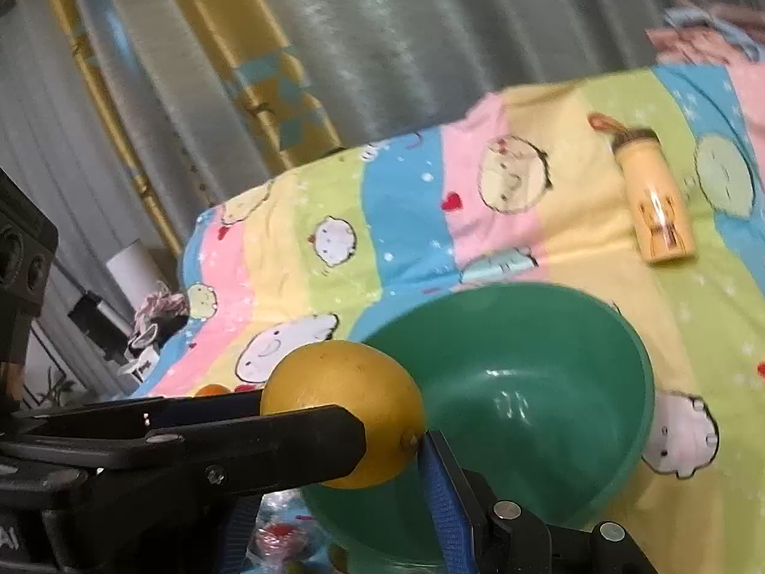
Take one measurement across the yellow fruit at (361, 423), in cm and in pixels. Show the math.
Physical size ≈ 5.2 cm
Edges: (295, 350), (403, 469)
Size in the image = √((403 − 295)² + (469 − 350)²) = 161 px
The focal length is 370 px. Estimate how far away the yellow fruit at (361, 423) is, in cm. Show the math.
Depth = focal length × physical size ÷ size in the image = 370 × 5.2 ÷ 161 = 12.0 cm
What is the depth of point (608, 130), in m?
0.296
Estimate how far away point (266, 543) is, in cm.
23.2
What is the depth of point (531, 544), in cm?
6.2
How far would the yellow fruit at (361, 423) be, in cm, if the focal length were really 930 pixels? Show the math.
Depth = focal length × physical size ÷ size in the image = 930 × 5.2 ÷ 161 = 30.0 cm
